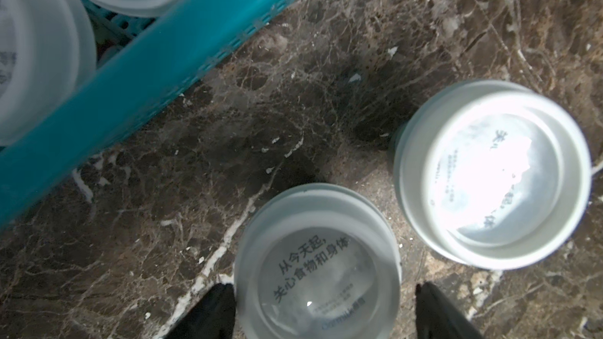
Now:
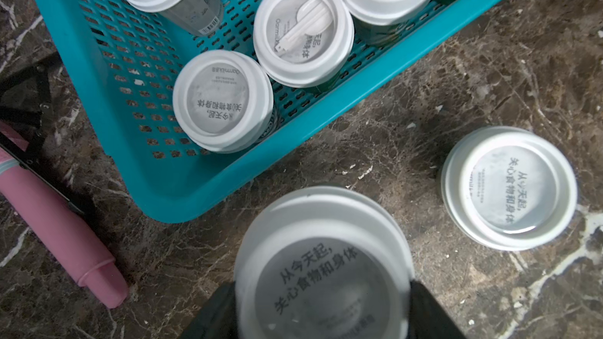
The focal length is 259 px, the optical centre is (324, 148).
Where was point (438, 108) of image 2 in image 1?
[392, 51]
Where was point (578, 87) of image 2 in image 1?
[569, 18]
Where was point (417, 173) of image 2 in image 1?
[364, 145]
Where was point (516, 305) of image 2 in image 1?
[476, 291]
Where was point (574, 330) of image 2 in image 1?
[533, 309]
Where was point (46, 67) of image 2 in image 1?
out of view
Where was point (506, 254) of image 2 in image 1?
hidden
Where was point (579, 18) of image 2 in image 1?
out of view
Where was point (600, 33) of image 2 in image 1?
out of view
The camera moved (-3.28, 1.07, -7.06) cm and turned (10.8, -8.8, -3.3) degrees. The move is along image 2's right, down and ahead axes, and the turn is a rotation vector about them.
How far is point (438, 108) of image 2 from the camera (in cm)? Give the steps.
In image 1: (392, 51)
Lens distortion: small, but non-square pixels can throw off triangulation
Estimated depth ~ 23.6 cm
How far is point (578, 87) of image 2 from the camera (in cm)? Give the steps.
In image 1: (569, 18)
Lens distortion: small, but non-square pixels can throw off triangulation
Estimated depth ~ 22.1 cm
